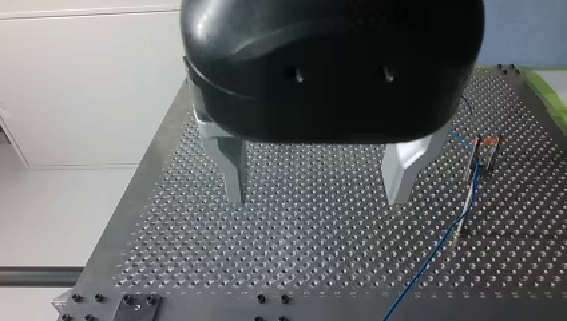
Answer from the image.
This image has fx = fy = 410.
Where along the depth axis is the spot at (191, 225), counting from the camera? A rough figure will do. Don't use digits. Sixty-three centimetres.
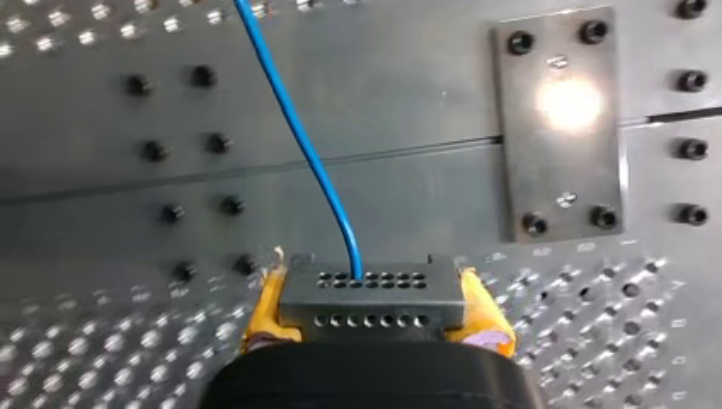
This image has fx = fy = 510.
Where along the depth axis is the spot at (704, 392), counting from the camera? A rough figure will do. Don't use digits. Twenty-six centimetres.
